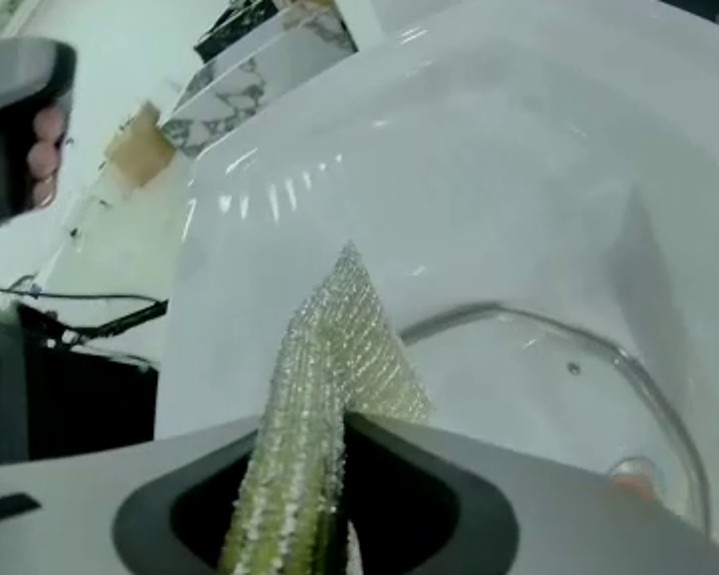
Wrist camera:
1. Say how far point (468,320) is from point (150,142). Answer in centimetres. Leave out the unit.
338.1
2. Camera-wise, point (78,38) or point (468,320), which is closer?
point (468,320)
3. Give the depth of point (138,94) relative to the camera. Answer in centimetres. Leave out the unit.
236.7
4. Range to point (558,324) in centimetres? Leave out the unit.
23.7
5. How far is point (176,496) to point (490,220) in centimetres? Leave out the unit.
24.5
6. distance from camera to point (176,496) in centimetres? Leave out the unit.
5.0
